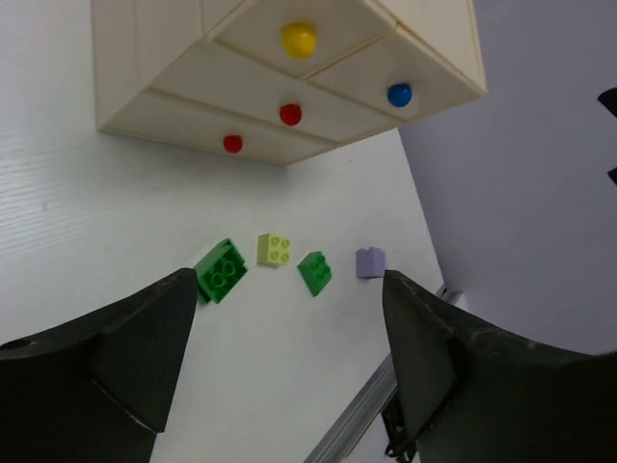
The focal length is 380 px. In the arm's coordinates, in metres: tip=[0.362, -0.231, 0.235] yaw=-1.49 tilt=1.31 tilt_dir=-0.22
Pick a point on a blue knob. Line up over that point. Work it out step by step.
Blue knob: pixel (399, 94)
Going straight down, the gripper lands at: (89, 310)
Gap right in the image ≈ 0.123 m
Gap up in the image ≈ 0.158 m
Image right, in the arm's axes = (cos(yaw), sin(yaw)) = (cos(-1.49), sin(-1.49)) = (0.081, -0.997)
Image up, in the arm's axes = (-sin(yaw), cos(yaw)) = (0.997, 0.081)
Move = gap right × image right + gap up × image up = 0.123 × (0.081, -0.997) + 0.158 × (0.997, 0.081) = (0.167, -0.110) m
Target = tip + move = (0.362, -0.231) + (0.167, -0.110) = (0.529, -0.341) m
Length of the move = √(0.167² + (-0.110)²) = 0.200 m
Lined up before the move (within 0.02 m)? 0.200 ≥ 0.02, so no
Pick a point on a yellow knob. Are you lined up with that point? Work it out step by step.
Yellow knob: pixel (299, 34)
Going straight down, the gripper lands at: (89, 310)
Gap right in the image ≈ 0.012 m
Gap up in the image ≈ 0.132 m
Image right, in the arm's axes = (cos(yaw), sin(yaw)) = (cos(-1.49), sin(-1.49)) = (0.081, -0.997)
Image up, in the arm's axes = (-sin(yaw), cos(yaw)) = (0.997, 0.081)
Move = gap right × image right + gap up × image up = 0.012 × (0.081, -0.997) + 0.132 × (0.997, 0.081) = (0.133, -0.001) m
Target = tip + move = (0.362, -0.231) + (0.133, -0.001) = (0.495, -0.232) m
Length of the move = √(0.133² + (-0.001)²) = 0.133 m
Lined up (within 0.02 m)? 0.133 ≥ 0.02, so no
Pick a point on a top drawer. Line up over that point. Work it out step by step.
Top drawer: pixel (345, 24)
Going straight down, the gripper lands at: (89, 310)
Gap right in the image ≈ 0.029 m
Gap up in the image ≈ 0.140 m
Image right, in the arm's axes = (cos(yaw), sin(yaw)) = (cos(-1.49), sin(-1.49)) = (0.081, -0.997)
Image up, in the arm's axes = (-sin(yaw), cos(yaw)) = (0.997, 0.081)
Move = gap right × image right + gap up × image up = 0.029 × (0.081, -0.997) + 0.140 × (0.997, 0.081) = (0.142, -0.018) m
Target = tip + move = (0.362, -0.231) + (0.142, -0.018) = (0.504, -0.249) m
Length of the move = √(0.142² + (-0.018)²) = 0.143 m
Lined up before the move (within 0.02 m)? 0.143 ≥ 0.02, so no
